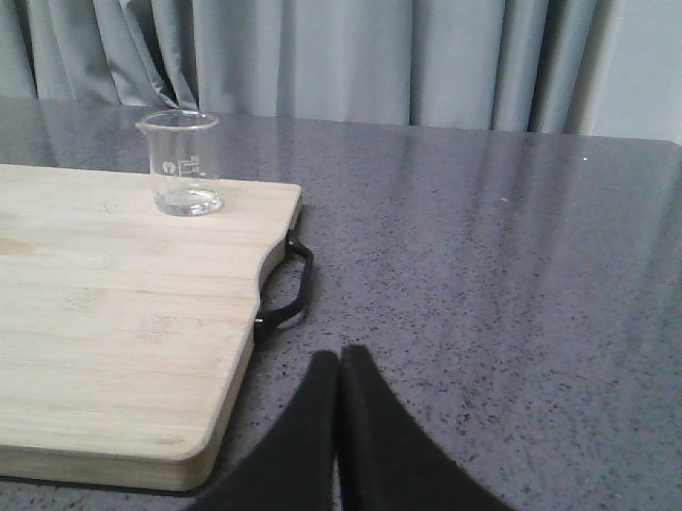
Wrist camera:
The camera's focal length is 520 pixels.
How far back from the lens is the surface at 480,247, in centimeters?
37.6 cm.
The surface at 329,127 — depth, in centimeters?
68.3 cm.
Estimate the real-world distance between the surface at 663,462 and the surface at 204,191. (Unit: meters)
0.293 m.
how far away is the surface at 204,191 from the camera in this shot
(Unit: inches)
14.0 in.
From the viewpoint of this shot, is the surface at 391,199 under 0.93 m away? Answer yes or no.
Yes.
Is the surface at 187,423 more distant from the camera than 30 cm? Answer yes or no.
No.
